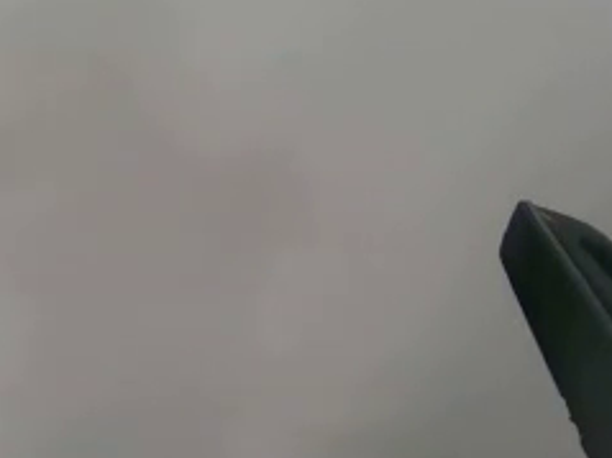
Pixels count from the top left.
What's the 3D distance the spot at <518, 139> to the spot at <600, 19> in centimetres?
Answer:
roughly 4.6 cm
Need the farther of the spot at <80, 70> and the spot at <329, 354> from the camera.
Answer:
the spot at <329, 354>
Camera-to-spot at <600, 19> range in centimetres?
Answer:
roughly 28.7 cm
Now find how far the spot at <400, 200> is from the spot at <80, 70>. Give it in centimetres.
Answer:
roughly 12.8 cm
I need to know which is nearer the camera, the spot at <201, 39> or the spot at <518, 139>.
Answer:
the spot at <201, 39>
